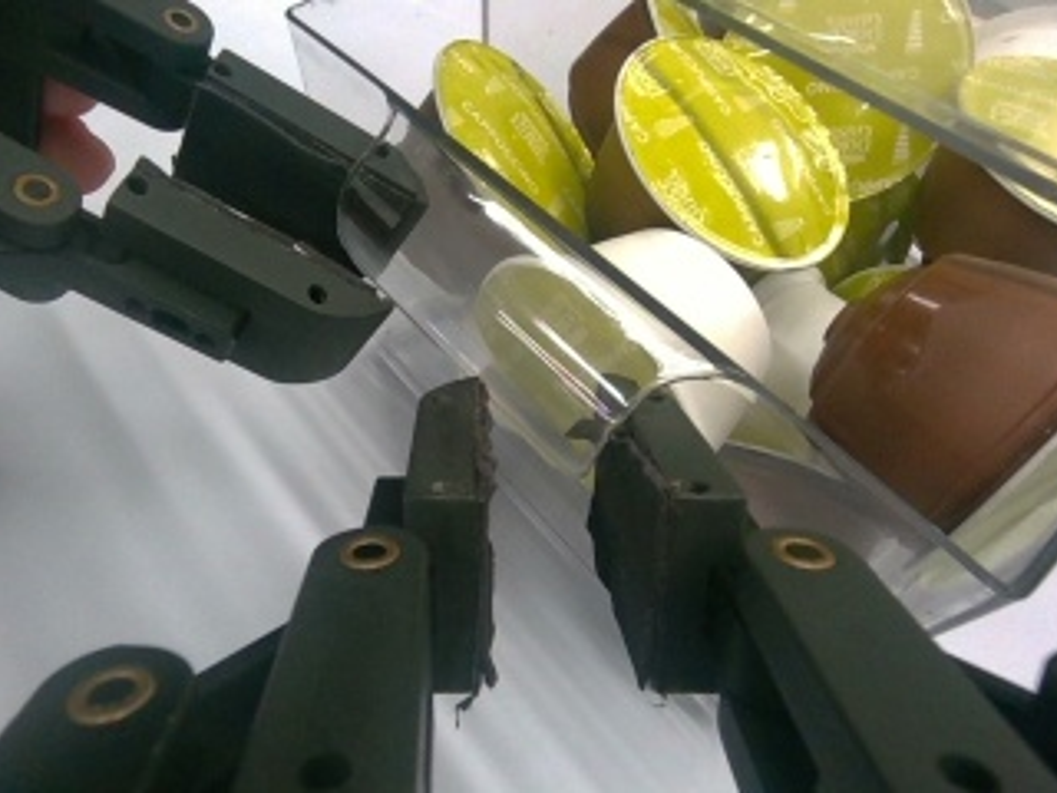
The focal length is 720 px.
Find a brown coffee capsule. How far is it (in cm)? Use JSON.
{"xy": [972, 355], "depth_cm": 8.4}
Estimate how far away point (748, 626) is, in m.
0.06
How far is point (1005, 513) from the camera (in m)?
0.08
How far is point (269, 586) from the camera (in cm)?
17.9
